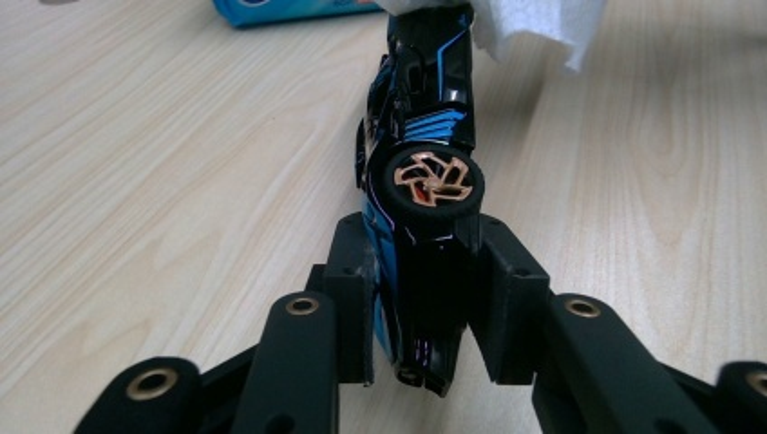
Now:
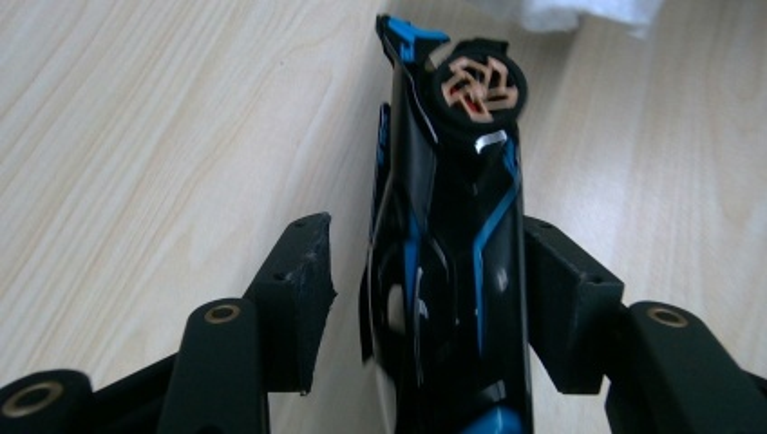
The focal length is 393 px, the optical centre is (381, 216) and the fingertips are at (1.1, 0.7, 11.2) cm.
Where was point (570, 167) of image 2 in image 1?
[516, 196]
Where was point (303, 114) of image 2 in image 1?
[284, 153]
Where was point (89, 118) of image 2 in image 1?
[100, 150]
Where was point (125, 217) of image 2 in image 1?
[105, 224]
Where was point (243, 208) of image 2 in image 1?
[215, 221]
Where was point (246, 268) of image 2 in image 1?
[207, 271]
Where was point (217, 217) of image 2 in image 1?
[191, 228]
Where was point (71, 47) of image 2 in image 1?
[103, 103]
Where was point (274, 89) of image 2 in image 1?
[263, 135]
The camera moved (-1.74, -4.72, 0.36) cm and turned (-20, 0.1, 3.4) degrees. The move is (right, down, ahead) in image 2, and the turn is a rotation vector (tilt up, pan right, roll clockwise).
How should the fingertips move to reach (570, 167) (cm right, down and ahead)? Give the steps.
Match in image 1: (516, 196)
Lens distortion: small
Corrected for the turn = (516, 196) rotated by (20, -0.1, -3.4) degrees = (521, 41)
Disparity in y = 41 - 167 = -126 px
Pixels from centre = 41 - 216 = -175 px
Depth = (focal length * move down - pixels from centre * move ahead) / disparity = (393 * (-4.72) - (-175) * 0.36) / (-126) = (-1854.96 - (-63)) / (-126) = -1791.96 / (-126) = 14.2 cm
Right of the camera = (x - centre x) * depth / focal length = (570 - 381) * 14.2 / 393 = 6.8 cm
Down from the camera = (y - centre y) * depth / focal length = (167 - 216) * 14.2 / 393 = -1.8 cm
From the fingertips = (right, down, depth) - fingertips = (6.8, -1.8, 14.2) - (1.1, 0.7, 11.2) = (5.7, -2.5, 3.0) cm
Would the fingertips close on that exact spot? no
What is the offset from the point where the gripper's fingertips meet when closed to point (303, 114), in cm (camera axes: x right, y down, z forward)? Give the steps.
Match in image 1: (284, 153)
Lens distortion: small
Corrected for the turn = (284, 153) rotated by (20, -0.1, -3.4) degrees = (262, 4)
Disparity in y = 4 - 114 = -110 px
Pixels from centre = 4 - 216 = -212 px
Depth = (focal length * move down - pixels from centre * move ahead) / disparity = (393 * (-4.72) - (-212) * 0.36) / (-110) = (-1854.96 - (-76.32)) / (-110) = -1778.64 / (-110) = 16.2 cm
Right of the camera = (x - centre x) * depth / focal length = (303 - 381) * 16.2 / 393 = -3.2 cm
Down from the camera = (y - centre y) * depth / focal length = (114 - 216) * 16.2 / 393 = -4.2 cm
From the fingertips = (right, down, depth) - fingertips = (-3.2, -4.2, 16.2) - (1.1, 0.7, 11.2) = (-4.3, -4.9, 5.0) cm
Would the fingertips close on that exact spot? no
